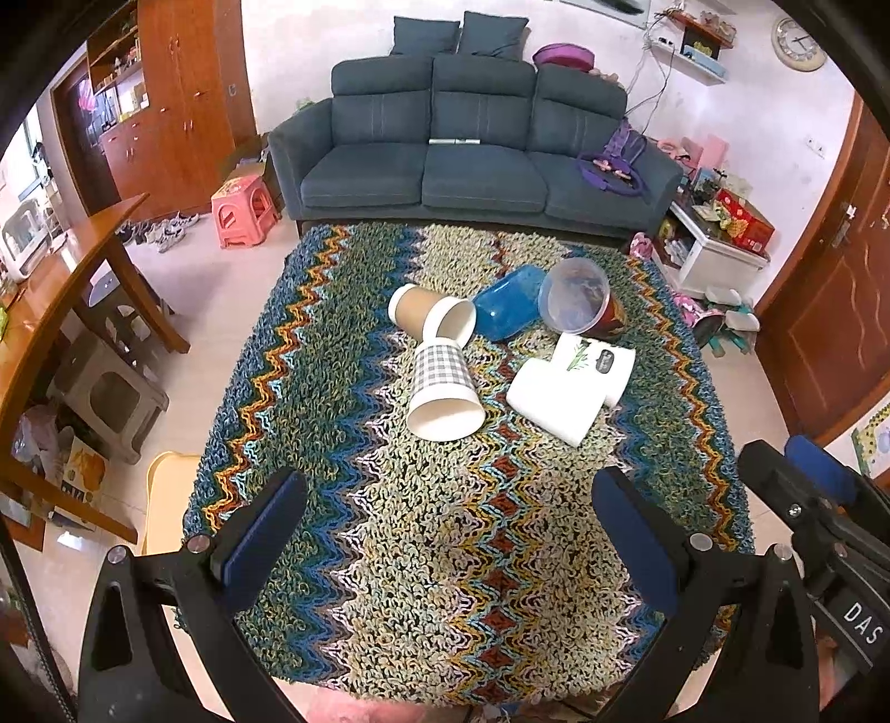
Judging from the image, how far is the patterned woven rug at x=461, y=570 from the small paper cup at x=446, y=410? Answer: 15.8 centimetres.
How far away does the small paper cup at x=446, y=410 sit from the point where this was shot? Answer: 34.4 centimetres.
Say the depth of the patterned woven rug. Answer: 26.2 centimetres.
